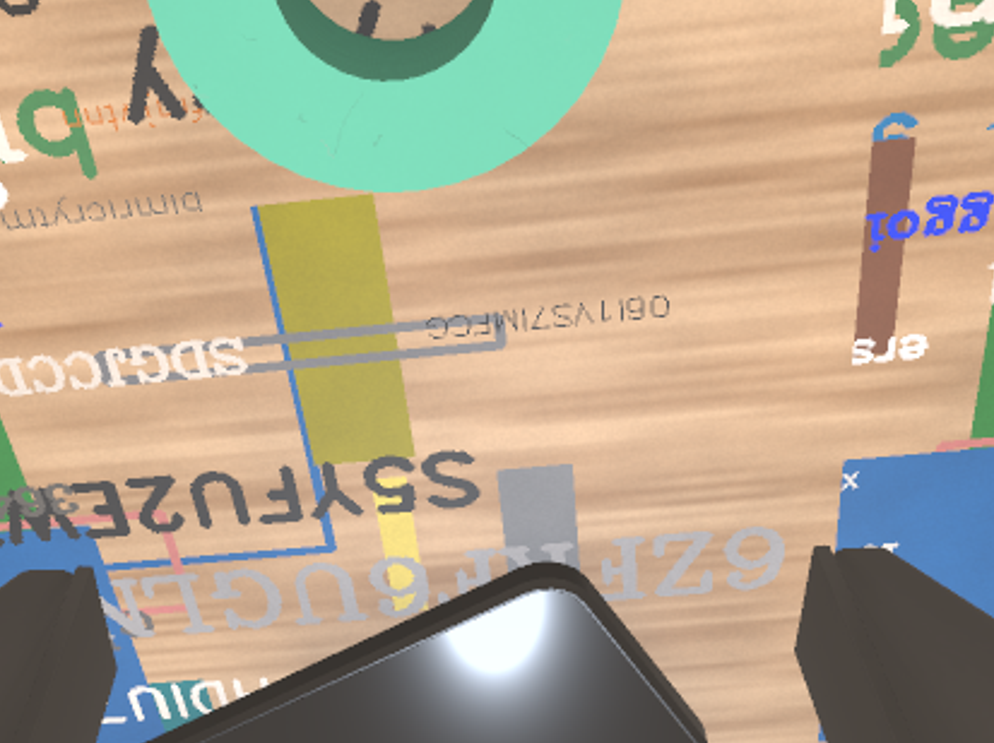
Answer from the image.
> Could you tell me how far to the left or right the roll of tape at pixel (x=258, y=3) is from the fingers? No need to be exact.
Left 26 millimetres
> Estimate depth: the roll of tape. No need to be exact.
About 169 millimetres
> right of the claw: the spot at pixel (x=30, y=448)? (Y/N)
N
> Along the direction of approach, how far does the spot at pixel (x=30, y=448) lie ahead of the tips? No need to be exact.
About 110 millimetres
